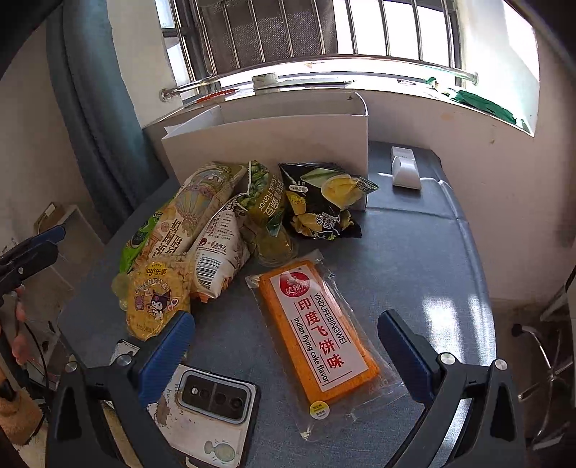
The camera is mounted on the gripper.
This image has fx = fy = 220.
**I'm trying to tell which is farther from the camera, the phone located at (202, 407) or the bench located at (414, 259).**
the bench

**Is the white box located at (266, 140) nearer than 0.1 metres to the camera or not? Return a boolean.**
false

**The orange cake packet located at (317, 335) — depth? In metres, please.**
0.156 metres

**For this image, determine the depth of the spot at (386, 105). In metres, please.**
0.357 metres

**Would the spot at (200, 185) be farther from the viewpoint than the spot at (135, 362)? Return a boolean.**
true

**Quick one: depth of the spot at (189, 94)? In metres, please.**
0.838 metres

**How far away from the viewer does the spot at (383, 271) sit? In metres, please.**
0.199 metres

